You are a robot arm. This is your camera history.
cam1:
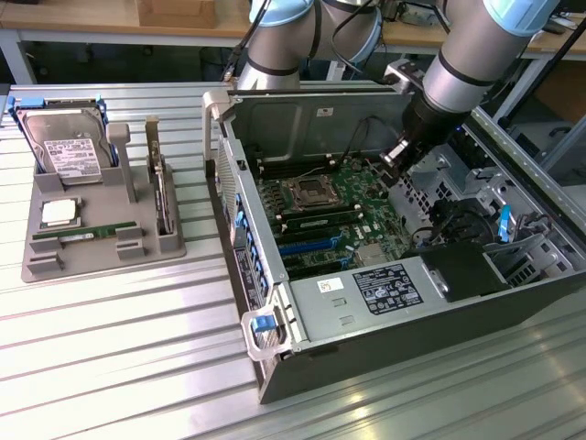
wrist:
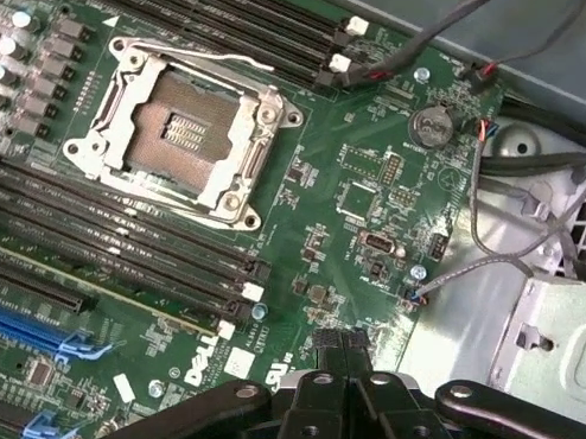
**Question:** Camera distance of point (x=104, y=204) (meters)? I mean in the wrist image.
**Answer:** About 0.233 metres.

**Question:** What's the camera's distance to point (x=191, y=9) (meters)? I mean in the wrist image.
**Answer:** About 0.231 metres.

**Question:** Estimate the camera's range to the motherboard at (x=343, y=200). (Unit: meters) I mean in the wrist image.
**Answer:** About 0.235 metres.

